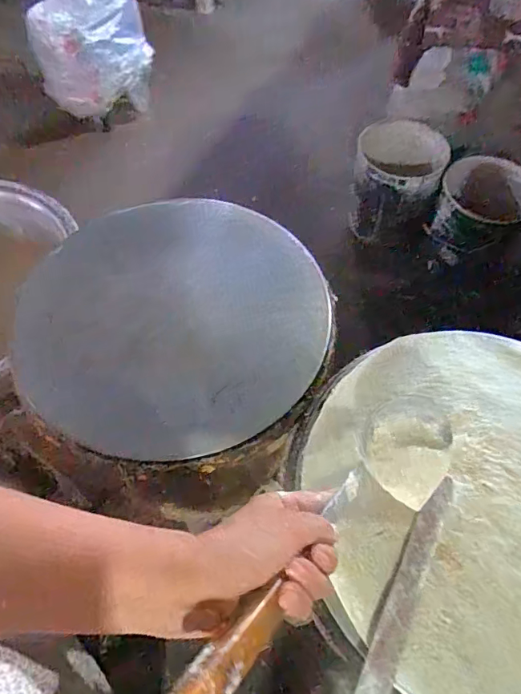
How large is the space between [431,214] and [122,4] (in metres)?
1.519

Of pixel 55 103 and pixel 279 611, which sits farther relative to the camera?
pixel 55 103

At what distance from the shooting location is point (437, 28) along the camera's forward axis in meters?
1.259

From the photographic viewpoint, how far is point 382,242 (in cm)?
180.4

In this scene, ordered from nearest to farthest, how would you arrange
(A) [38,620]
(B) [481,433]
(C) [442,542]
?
(A) [38,620] < (C) [442,542] < (B) [481,433]

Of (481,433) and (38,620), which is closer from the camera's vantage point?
(38,620)

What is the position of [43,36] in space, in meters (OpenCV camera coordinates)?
(-0.873, -1.250, 1.975)

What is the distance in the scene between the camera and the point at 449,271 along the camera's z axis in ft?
5.558

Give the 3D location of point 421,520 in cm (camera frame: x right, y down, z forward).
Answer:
(15.5, 16.7, 47.3)

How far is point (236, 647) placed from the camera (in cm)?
28.3

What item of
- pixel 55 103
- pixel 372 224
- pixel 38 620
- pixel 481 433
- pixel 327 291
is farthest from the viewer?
pixel 55 103

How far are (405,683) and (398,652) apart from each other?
0.074ft

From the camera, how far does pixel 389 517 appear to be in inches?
18.82

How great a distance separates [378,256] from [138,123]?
125.7 centimetres

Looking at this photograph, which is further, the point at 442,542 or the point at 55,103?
the point at 55,103

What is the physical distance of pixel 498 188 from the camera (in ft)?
5.099

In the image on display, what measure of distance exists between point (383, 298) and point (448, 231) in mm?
325

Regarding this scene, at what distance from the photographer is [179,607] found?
29.9 cm

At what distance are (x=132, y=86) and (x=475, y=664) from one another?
2.344 m

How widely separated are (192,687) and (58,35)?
2.342 m

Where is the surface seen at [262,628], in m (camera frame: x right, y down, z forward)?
(0.001, 0.174, 0.303)

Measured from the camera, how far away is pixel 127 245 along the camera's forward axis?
699mm

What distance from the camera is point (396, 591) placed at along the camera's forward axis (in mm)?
447
